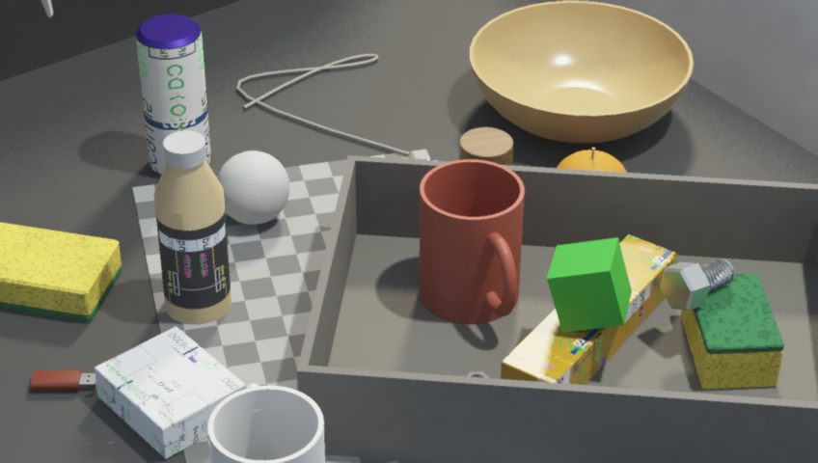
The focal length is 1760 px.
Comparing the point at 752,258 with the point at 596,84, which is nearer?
the point at 752,258

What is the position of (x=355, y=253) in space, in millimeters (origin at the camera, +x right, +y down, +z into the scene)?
(-43, 17, 1404)

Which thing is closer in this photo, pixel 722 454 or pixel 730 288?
pixel 722 454

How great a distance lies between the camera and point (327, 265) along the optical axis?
1272 mm

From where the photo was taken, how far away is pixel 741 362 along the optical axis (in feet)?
4.13

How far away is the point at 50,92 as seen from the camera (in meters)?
1.60

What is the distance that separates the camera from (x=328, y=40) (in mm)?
1683

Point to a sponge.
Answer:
[735, 337]

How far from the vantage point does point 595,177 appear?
1.37m

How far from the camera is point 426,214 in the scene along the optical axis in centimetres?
129.6

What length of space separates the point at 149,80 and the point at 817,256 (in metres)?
0.56

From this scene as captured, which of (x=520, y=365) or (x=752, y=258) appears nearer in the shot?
(x=520, y=365)

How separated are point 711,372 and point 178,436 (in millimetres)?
381

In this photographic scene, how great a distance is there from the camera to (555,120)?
1.47m

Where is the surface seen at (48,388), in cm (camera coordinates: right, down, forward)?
(-26.0, 11.3, 127.0)

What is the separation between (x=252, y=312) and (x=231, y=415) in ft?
0.79

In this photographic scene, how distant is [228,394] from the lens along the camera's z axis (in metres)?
1.23

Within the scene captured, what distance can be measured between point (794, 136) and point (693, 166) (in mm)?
244
